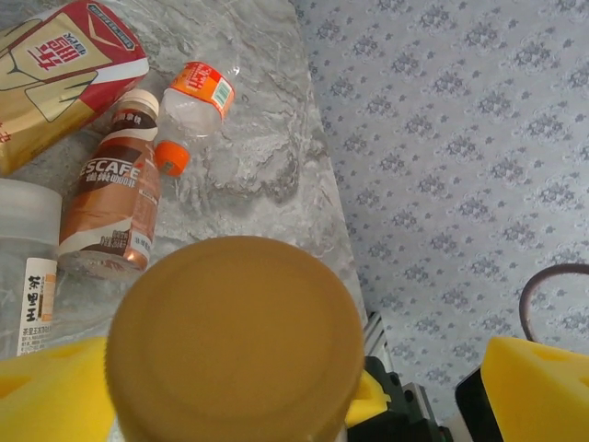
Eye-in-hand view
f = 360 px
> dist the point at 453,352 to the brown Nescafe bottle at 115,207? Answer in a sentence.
The distance separating the point at 453,352 and the brown Nescafe bottle at 115,207 is roughly 718 mm.
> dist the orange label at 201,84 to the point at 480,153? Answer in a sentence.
The distance separating the orange label at 201,84 and the point at 480,153 is roughly 509 mm.
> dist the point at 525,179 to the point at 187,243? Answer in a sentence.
The distance separating the point at 525,179 and the point at 187,243 is roughly 567 mm.
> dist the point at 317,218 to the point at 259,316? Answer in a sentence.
The distance separating the point at 317,218 and the point at 259,316 is roughly 554 mm.
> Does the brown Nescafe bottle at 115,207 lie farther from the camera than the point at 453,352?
nope
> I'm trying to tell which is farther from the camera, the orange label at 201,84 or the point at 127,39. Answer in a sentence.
Between the orange label at 201,84 and the point at 127,39, the one lying at greater depth is the orange label at 201,84.
